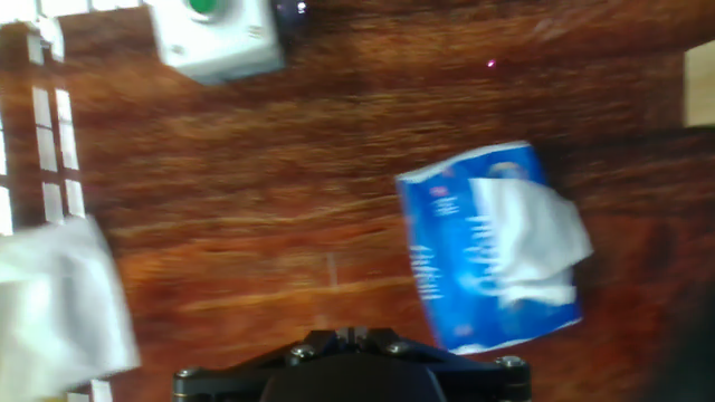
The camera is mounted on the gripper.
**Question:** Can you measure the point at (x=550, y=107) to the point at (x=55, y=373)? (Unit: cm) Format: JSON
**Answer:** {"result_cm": 43.2}

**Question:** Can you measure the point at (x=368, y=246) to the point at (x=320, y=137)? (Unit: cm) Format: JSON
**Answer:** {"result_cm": 9.5}

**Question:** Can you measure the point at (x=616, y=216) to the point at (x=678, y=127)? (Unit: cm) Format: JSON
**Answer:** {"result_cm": 8.6}

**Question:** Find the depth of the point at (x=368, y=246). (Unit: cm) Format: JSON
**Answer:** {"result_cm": 40.6}

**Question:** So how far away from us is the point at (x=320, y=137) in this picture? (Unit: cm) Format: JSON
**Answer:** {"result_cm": 40.3}

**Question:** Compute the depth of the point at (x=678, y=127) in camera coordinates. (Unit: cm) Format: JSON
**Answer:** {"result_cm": 40.6}

